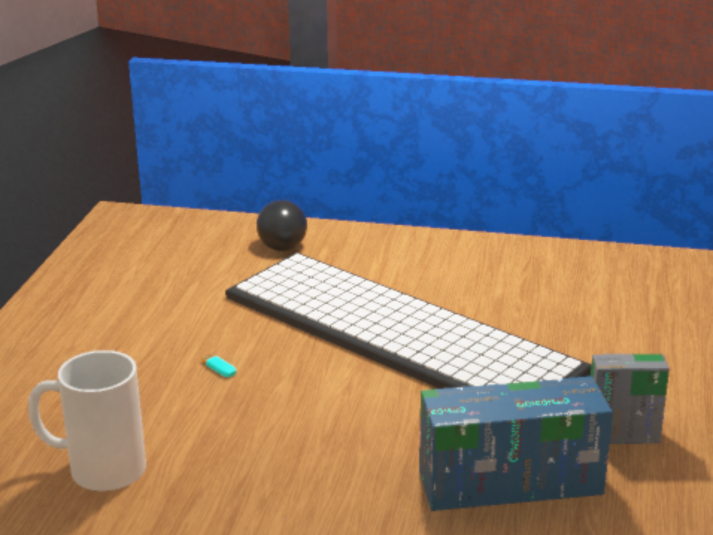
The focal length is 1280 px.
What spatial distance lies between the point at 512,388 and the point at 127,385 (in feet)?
1.18

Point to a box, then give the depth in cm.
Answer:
[513, 443], 116.5 cm

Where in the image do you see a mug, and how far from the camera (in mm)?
(97, 419), 1181 mm

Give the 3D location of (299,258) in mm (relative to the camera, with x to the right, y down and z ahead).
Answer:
(-73, -11, 1612)

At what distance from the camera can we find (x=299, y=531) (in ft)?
3.82

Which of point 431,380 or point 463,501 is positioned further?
point 431,380

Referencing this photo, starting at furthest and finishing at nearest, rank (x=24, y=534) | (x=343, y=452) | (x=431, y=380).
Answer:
1. (x=431, y=380)
2. (x=343, y=452)
3. (x=24, y=534)

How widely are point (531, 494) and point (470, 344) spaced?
0.859 ft

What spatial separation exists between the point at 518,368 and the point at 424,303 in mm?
174

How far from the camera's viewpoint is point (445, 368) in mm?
1378

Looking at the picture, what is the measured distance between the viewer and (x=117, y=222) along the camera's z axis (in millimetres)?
1750

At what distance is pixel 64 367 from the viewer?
1207mm

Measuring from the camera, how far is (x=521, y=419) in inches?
45.45

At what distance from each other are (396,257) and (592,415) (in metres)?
0.54

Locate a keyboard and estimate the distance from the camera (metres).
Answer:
[397, 327], 1.458 metres

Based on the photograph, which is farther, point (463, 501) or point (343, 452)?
point (343, 452)

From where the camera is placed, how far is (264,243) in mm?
1652

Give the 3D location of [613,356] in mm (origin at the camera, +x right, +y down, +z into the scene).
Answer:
(253, 88, 1259)

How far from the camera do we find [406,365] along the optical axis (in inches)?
54.80

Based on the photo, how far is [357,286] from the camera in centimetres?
154.4
